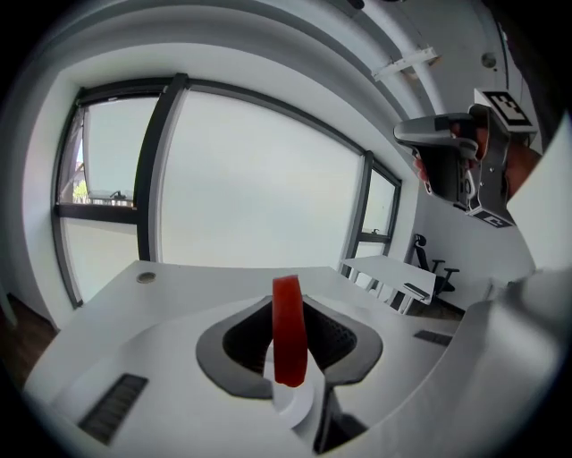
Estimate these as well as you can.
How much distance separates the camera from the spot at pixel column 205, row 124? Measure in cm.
Somewhere near 62 cm.
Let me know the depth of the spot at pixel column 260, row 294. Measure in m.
It's 0.39 m away.
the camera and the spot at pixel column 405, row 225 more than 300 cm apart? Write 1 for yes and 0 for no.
0
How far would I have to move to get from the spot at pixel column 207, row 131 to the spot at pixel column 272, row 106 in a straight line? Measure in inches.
About 18 in apart.
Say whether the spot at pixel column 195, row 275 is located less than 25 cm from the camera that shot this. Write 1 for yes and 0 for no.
0
